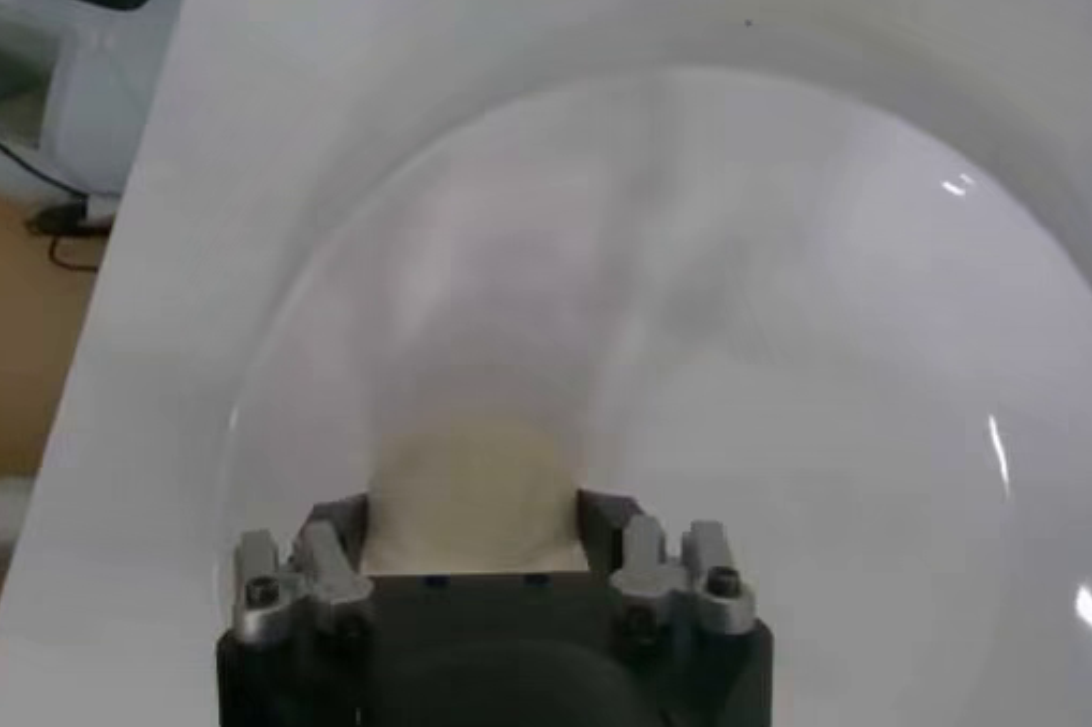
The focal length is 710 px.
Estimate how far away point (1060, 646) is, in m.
0.26
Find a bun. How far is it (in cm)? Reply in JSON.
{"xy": [477, 490], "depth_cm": 22.9}
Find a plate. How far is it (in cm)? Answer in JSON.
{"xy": [794, 339], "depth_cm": 25.5}
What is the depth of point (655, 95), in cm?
23.6
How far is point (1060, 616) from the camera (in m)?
0.25
